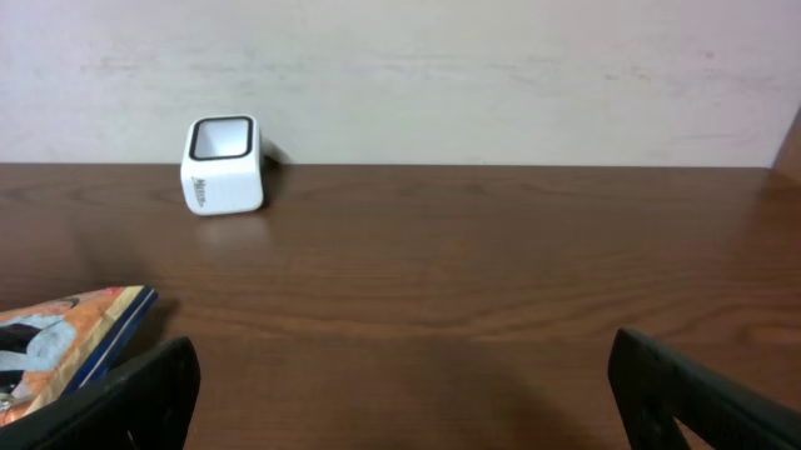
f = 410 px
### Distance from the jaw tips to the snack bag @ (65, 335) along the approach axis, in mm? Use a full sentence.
Along where the gripper points, the separation between its tips and the snack bag is 125 millimetres.

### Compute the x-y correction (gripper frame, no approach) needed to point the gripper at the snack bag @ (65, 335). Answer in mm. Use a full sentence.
To center the snack bag @ (65, 335) on the tool axis, the gripper moves 207 millimetres to the left and 96 millimetres down.

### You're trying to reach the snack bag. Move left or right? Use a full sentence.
To reach the snack bag, the hand has to go left.

